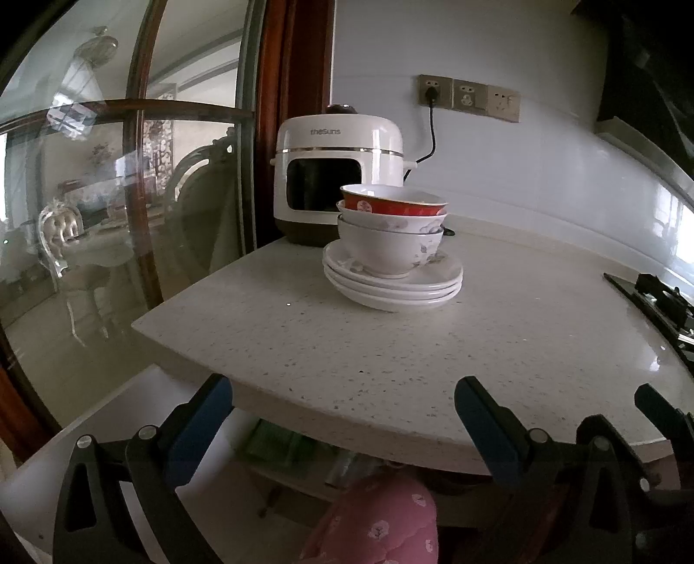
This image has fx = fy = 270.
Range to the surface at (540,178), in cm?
48.8 centimeters
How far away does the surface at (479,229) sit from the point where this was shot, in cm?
59.1 centimeters
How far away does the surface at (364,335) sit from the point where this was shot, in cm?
21.5 centimeters
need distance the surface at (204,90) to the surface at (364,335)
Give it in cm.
59.7 centimeters
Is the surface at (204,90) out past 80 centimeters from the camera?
nope
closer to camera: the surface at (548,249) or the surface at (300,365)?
the surface at (300,365)
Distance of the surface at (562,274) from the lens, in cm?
36.1 centimeters
